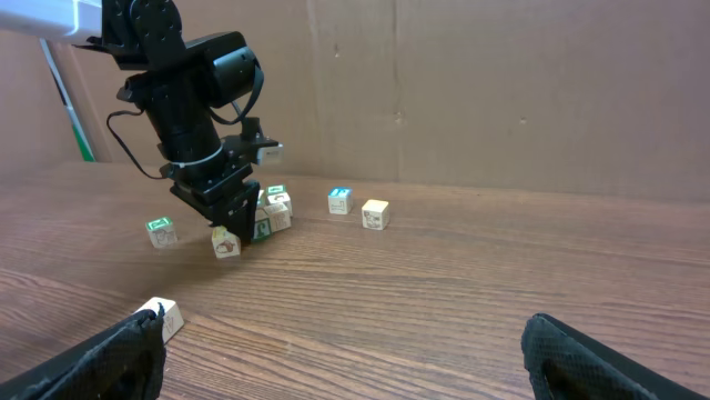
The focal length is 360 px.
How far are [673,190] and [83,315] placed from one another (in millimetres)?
769

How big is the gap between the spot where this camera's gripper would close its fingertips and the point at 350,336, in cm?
25.7

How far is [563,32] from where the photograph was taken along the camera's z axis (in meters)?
0.477

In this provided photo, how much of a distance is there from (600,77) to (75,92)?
1.108 m

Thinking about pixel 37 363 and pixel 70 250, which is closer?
pixel 37 363

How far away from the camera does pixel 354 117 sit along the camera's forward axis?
0.629 meters

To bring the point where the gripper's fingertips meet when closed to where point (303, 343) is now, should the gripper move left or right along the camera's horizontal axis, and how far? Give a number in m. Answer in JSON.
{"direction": "left", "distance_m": 0.044}

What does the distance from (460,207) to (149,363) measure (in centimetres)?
50.7

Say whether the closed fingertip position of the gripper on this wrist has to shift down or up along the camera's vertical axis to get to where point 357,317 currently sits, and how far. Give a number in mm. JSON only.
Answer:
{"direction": "down", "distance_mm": 82}

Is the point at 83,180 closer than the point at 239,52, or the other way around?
the point at 239,52

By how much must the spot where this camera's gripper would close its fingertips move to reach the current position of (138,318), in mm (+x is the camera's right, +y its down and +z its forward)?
(-50, -7, -11)

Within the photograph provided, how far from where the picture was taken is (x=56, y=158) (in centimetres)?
94.3

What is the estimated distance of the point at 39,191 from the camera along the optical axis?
74.2cm

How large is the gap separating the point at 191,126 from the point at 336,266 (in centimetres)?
22.2

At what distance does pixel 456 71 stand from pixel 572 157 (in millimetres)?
216

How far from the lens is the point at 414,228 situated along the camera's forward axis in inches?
19.70

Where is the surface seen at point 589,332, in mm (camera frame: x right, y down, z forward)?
(210, 118, 315)

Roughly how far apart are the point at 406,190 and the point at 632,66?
1.149 ft

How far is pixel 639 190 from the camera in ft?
1.707

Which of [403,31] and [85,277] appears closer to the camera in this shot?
[85,277]

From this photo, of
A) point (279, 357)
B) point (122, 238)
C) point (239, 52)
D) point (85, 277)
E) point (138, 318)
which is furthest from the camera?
point (122, 238)

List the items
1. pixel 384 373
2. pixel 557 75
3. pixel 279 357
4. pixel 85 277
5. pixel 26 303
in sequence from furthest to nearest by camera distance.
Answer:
pixel 557 75, pixel 85 277, pixel 26 303, pixel 279 357, pixel 384 373

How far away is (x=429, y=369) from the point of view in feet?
0.967

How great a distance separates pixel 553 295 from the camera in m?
0.360

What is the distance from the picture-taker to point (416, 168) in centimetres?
62.8

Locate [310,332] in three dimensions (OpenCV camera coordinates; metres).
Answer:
(-0.040, 0.127, 0.340)

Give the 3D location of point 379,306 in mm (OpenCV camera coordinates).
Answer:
(29, 109, 366)
